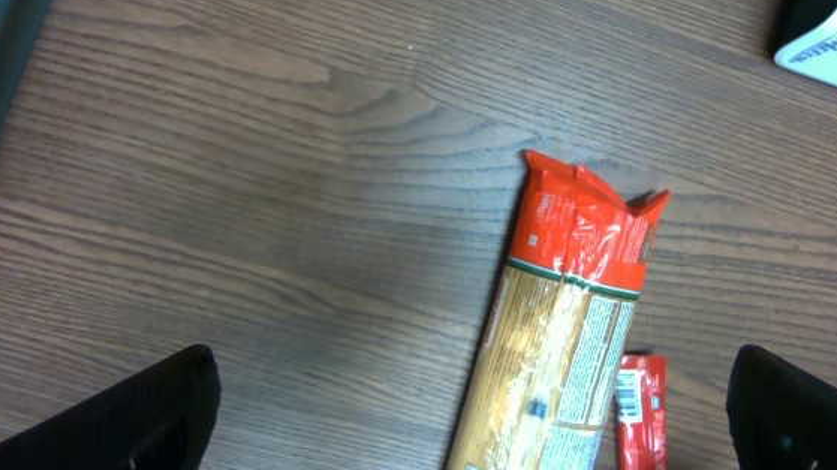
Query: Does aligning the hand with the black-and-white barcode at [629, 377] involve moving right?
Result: yes
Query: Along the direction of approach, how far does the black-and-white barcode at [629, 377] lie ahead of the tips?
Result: Looks like 6.3 inches.
